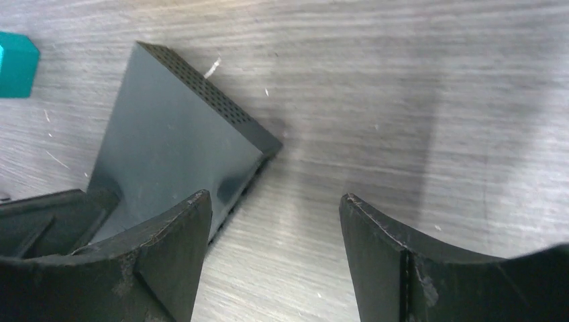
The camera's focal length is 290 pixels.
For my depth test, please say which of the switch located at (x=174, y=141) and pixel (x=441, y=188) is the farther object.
The switch located at (x=174, y=141).
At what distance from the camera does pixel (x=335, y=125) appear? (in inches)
5.7 inches.
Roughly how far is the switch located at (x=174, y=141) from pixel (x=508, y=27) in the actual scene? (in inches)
6.3 inches.
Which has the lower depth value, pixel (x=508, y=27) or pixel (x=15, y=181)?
Pixel (x=508, y=27).
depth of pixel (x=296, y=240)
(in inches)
6.6 inches.
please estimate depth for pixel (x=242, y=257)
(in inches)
7.4 inches.
